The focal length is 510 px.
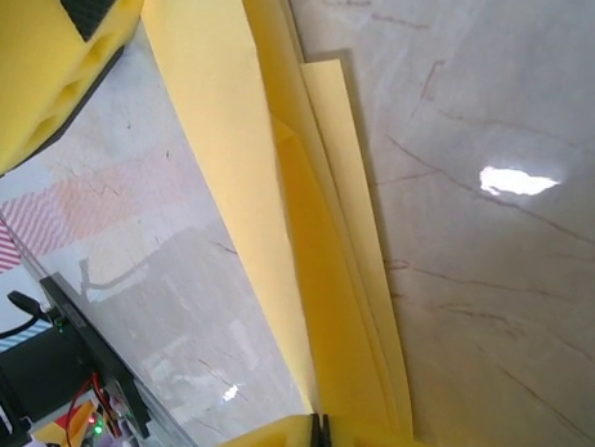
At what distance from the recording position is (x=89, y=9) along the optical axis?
0.09m

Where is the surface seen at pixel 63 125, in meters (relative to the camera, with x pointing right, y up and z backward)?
(-0.055, 0.023, -0.122)

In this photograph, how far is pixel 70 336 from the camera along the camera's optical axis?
15.83 inches

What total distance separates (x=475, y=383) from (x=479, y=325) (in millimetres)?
11

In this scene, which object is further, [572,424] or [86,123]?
[86,123]

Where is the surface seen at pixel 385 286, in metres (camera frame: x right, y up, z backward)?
(0.013, -0.010, -0.076)

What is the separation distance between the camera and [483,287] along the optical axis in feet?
0.20

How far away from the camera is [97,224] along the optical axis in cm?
22.0

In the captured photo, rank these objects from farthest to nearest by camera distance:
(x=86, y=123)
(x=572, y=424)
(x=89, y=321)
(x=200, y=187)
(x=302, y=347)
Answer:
(x=89, y=321), (x=86, y=123), (x=200, y=187), (x=302, y=347), (x=572, y=424)

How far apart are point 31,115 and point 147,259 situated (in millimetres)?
90

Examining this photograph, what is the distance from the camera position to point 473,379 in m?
0.07

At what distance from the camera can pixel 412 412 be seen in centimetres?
8.7

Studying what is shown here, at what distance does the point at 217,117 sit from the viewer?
8.8 cm

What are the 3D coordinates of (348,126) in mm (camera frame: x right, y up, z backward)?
(7, 13, -69)

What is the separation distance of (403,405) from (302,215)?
0.04 metres

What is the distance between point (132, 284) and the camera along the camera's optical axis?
0.22 m

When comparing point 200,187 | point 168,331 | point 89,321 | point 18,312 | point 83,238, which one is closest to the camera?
point 200,187

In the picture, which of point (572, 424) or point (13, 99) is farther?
point (13, 99)

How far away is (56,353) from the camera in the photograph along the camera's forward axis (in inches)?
15.58

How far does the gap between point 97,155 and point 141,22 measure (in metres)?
0.08

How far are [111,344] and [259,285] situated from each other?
0.29 meters

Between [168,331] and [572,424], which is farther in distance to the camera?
[168,331]

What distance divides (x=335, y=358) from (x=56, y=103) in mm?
75
